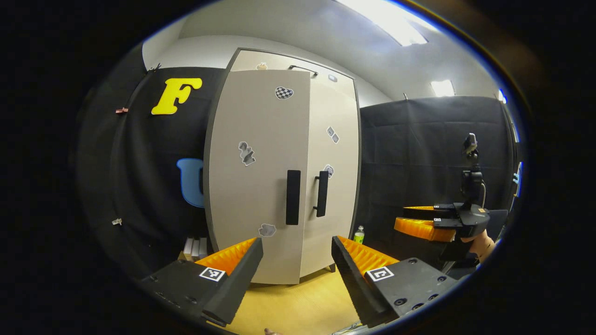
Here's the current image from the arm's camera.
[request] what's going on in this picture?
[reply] a fisheye view past a gripper's two orange-padded fingers shows a tall pale cabinet with black handles, set between black curtains, with another gripper off to the right.
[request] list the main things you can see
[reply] cabinet, black curtains, yellow and blue letters, orange-padded grippers, ceiling lights
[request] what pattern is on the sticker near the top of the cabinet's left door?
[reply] black and white checkered
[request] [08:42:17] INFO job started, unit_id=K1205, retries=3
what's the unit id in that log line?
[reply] K1205
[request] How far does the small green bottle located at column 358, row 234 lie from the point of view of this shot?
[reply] 819 mm
